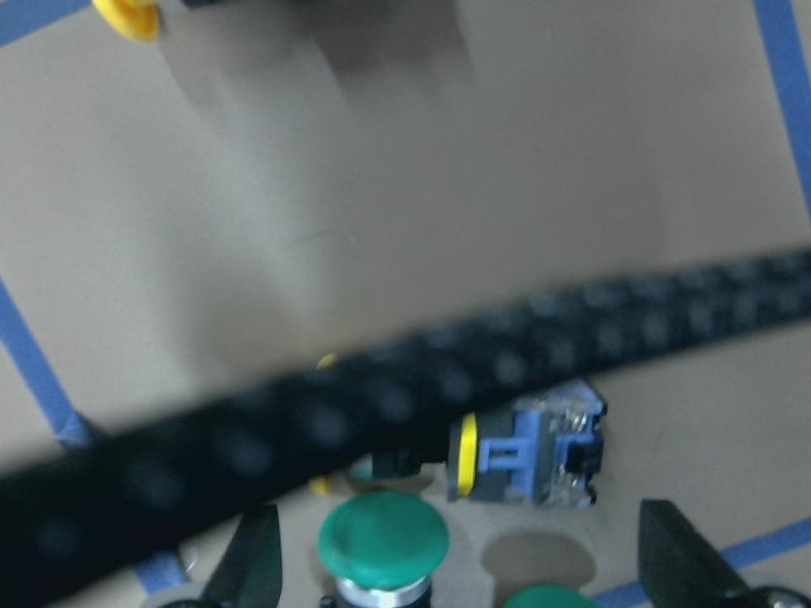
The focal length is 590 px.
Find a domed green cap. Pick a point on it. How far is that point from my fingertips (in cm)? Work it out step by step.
Where the fingertips would meet: at (454, 517), depth: about 16.0 cm
Domed green cap: at (384, 538), depth: about 18.4 cm
Forward = object depth - fingertip depth = 18.4 - 16.0 = 2.4 cm
Right of the fingertips: about -2.0 cm
Down from the fingertips: about 1.5 cm
Distance = sqrt(forward^2 + right^2 + down^2) = sqrt(2.4^2 + (-2.0)^2 + 1.5^2) = 3.5 cm
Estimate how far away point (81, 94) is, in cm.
16.6
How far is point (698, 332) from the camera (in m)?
0.185
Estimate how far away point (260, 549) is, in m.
0.127
